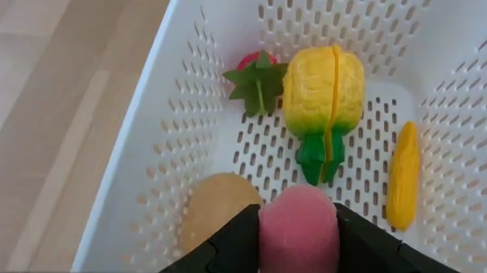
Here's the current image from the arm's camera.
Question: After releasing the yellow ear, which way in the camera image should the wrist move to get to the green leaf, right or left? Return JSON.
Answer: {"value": "left"}

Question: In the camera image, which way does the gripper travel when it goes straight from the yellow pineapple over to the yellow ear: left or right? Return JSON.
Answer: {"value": "right"}

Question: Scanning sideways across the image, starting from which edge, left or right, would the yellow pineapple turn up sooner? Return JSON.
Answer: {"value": "right"}

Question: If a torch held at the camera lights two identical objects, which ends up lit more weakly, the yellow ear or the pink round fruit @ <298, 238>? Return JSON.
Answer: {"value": "the yellow ear"}

